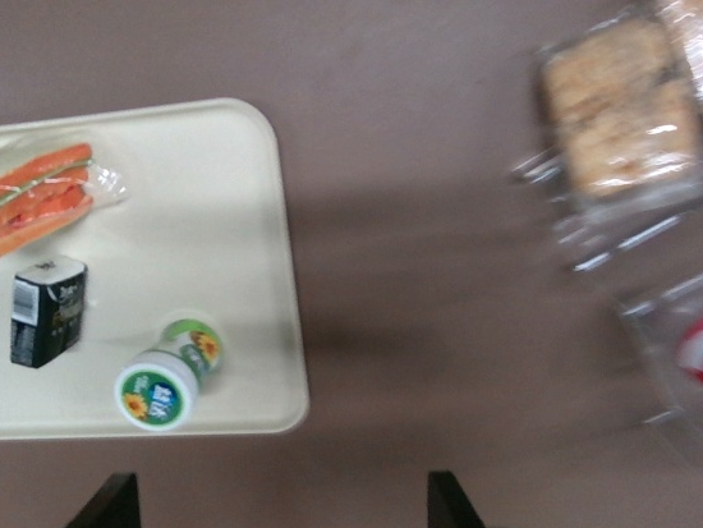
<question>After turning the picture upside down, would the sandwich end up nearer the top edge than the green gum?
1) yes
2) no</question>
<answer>2)</answer>
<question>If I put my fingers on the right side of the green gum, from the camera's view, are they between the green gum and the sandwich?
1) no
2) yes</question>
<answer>1)</answer>
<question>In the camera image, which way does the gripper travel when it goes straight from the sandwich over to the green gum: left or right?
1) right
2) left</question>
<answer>1)</answer>
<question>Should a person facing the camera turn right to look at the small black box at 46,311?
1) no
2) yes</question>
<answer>2)</answer>
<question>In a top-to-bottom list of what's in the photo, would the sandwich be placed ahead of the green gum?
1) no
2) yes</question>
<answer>2)</answer>
